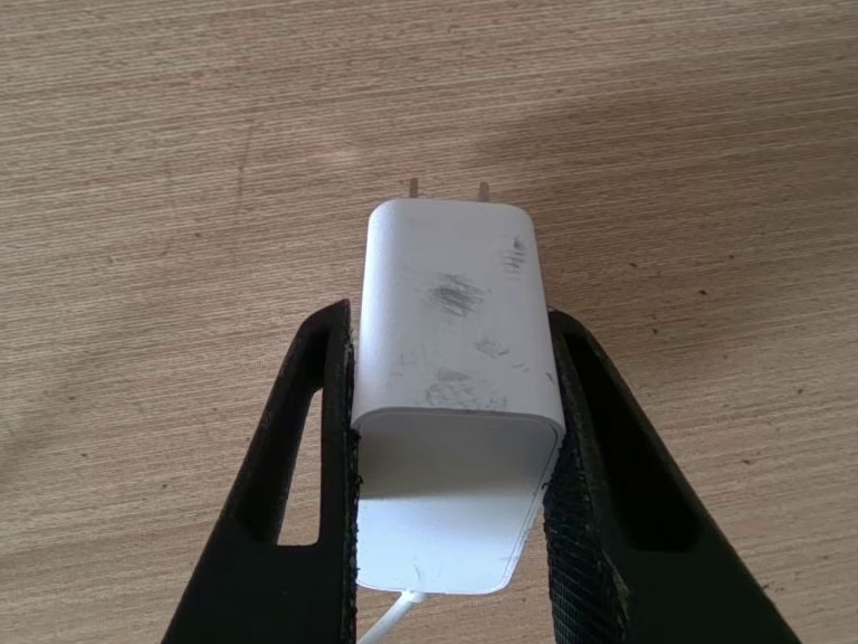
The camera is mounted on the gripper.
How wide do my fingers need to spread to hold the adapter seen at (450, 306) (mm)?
30 millimetres
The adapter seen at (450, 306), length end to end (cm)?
7.2 centimetres
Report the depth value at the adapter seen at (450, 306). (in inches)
4.4 inches
